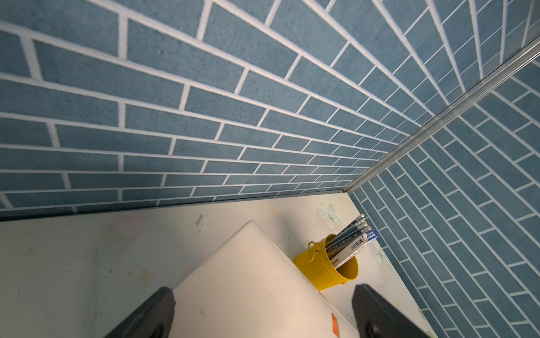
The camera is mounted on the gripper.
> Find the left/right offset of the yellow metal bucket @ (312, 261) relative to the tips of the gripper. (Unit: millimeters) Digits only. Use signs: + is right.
106
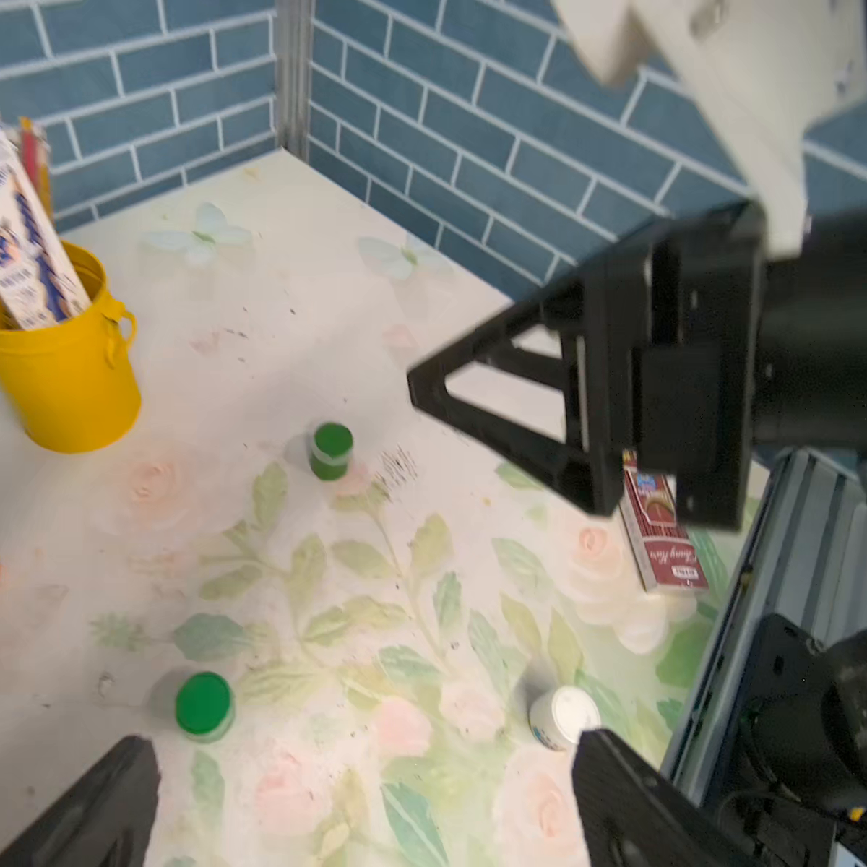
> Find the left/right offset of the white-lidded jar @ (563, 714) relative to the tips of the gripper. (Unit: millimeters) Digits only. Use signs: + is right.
127
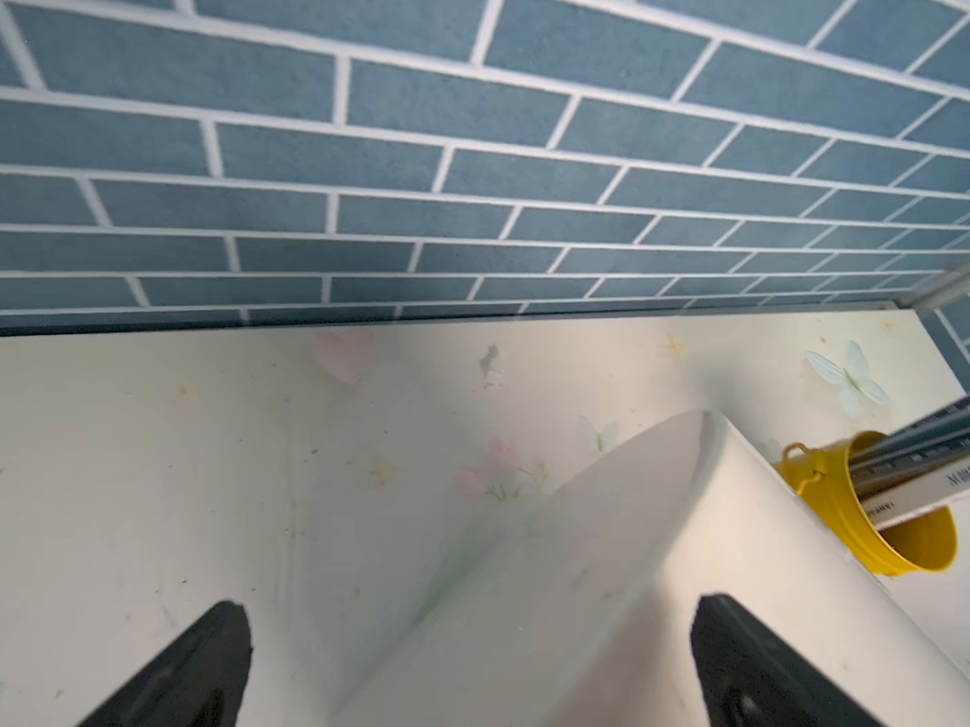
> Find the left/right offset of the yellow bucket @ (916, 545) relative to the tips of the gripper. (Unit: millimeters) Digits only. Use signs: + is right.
337
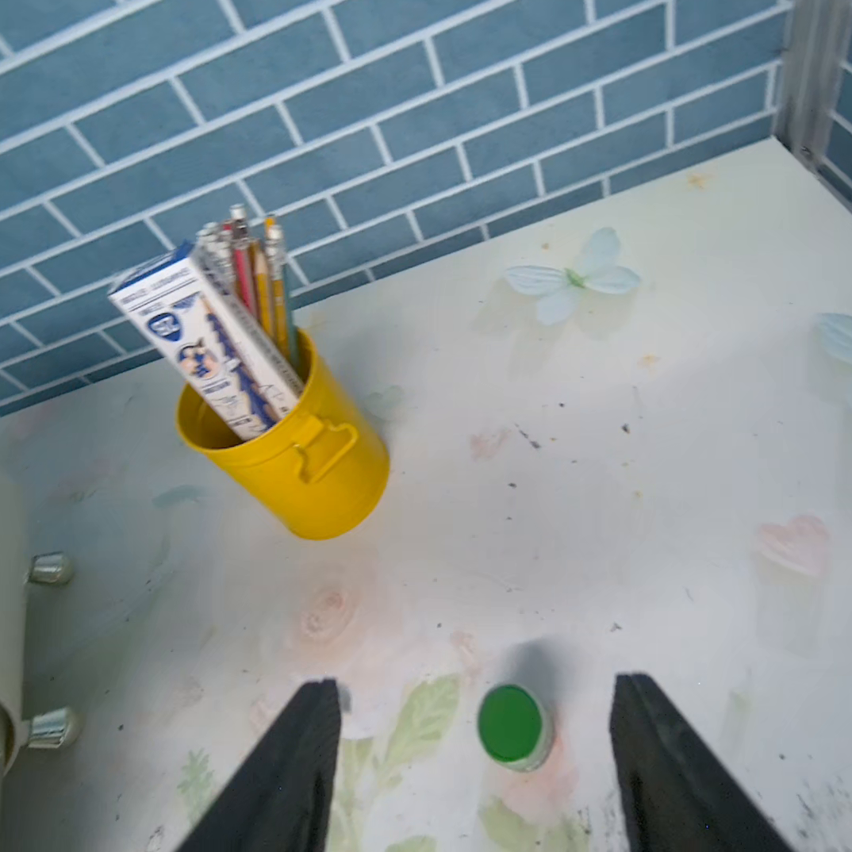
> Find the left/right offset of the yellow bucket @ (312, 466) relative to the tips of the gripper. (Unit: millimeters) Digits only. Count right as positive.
-95
